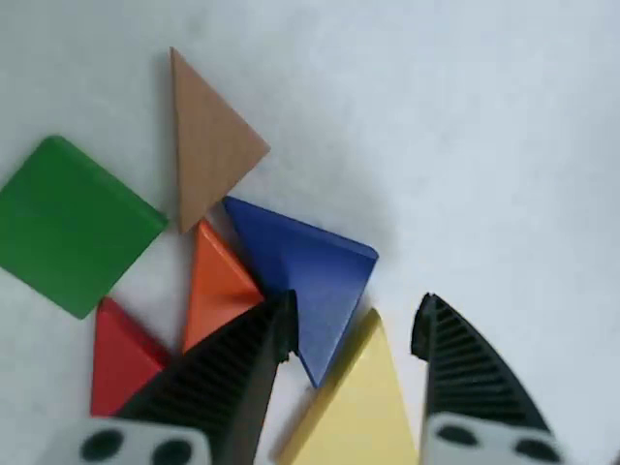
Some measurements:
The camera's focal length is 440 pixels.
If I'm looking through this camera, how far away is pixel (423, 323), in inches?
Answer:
4.5 inches
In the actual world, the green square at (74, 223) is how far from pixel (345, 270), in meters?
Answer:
0.074 meters
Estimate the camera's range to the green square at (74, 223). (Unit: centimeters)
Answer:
11.1 centimeters
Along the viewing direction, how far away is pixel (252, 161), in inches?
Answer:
4.6 inches
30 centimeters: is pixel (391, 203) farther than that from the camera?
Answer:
No
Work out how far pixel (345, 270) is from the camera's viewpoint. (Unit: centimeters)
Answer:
13.0 centimeters
